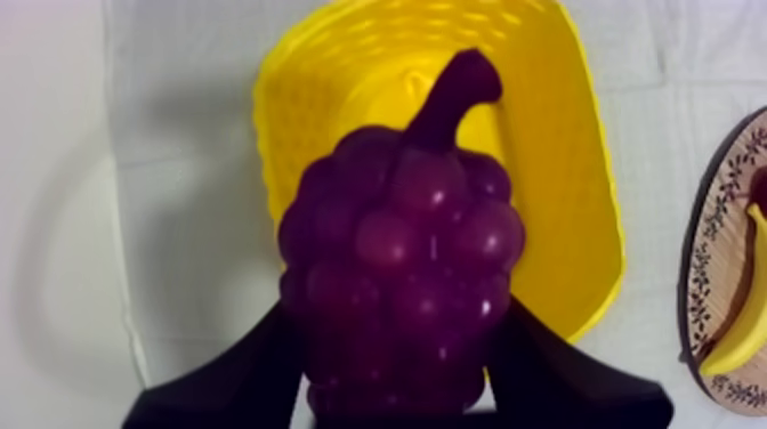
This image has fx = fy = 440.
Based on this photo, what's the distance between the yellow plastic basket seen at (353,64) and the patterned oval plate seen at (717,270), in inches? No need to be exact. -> 14 inches
